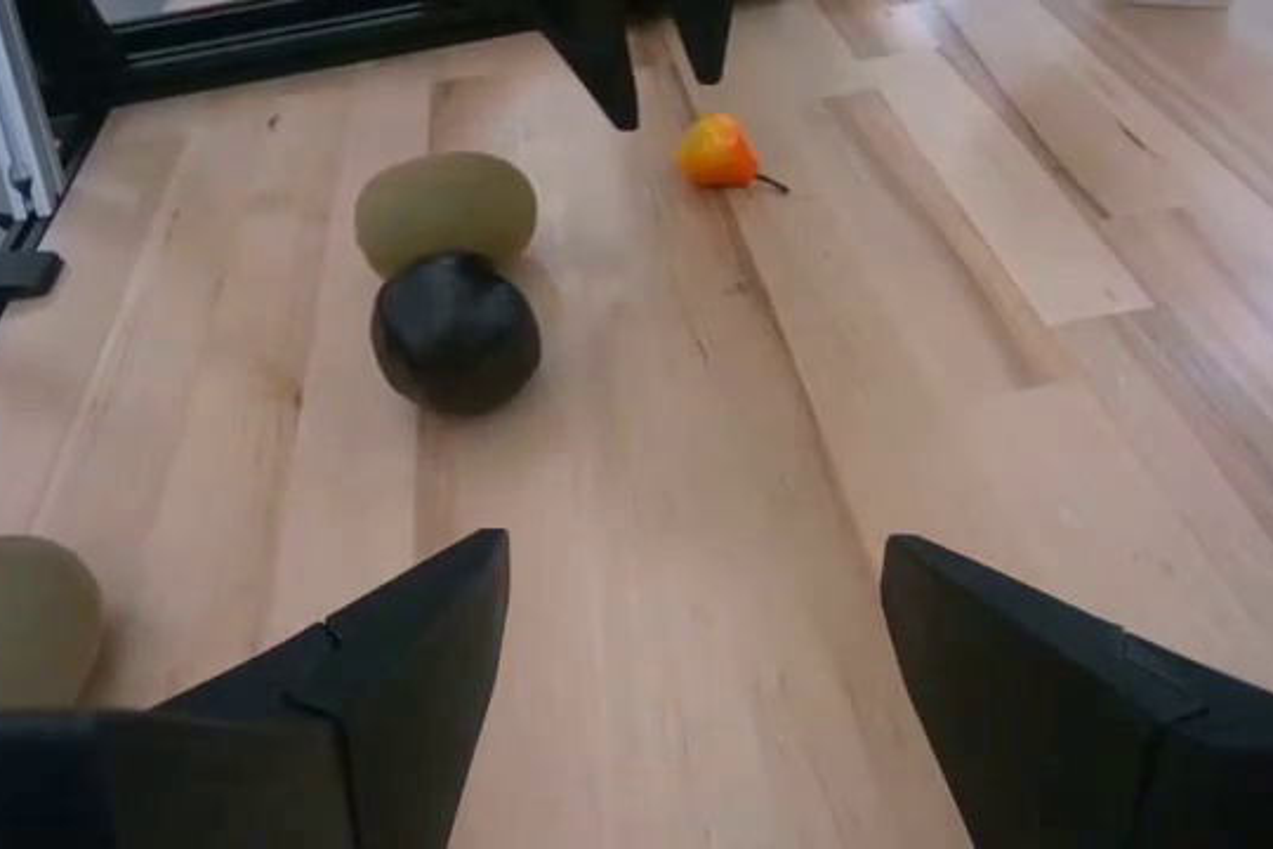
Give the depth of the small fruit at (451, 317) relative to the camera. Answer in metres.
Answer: I'd say 0.248 metres.
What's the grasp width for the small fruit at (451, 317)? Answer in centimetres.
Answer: Something like 5.4 centimetres.
